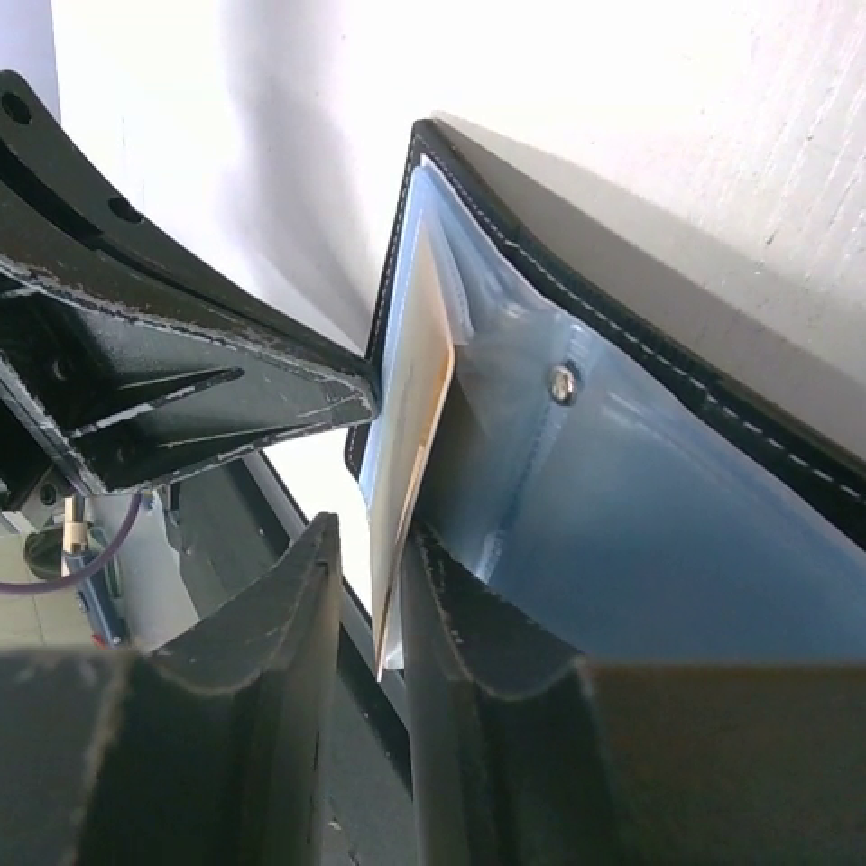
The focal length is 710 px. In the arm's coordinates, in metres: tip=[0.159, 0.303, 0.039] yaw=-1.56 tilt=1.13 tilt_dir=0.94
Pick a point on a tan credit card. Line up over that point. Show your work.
Tan credit card: at (417, 352)
Where the gripper would land: (479, 498)
Offset right in the image ≈ 0.001 m
Offset up in the image ≈ 0.036 m
Image right, in the arm's axes = (cos(yaw), sin(yaw)) = (cos(-1.56), sin(-1.56)) = (0.011, -1.000)
Image up, in the arm's axes = (-sin(yaw), cos(yaw)) = (1.000, 0.011)
Move = offset right × image right + offset up × image up = 0.001 × (0.011, -1.000) + 0.036 × (1.000, 0.011) = (0.036, -0.001) m
New position = tip + move = (0.159, 0.303) + (0.036, -0.001) = (0.195, 0.302) m
Distance to move = √(0.036² + (-0.001)²) = 0.036 m
Already lined up (within 0.02 m)? 0.036 ≥ 0.02, so no
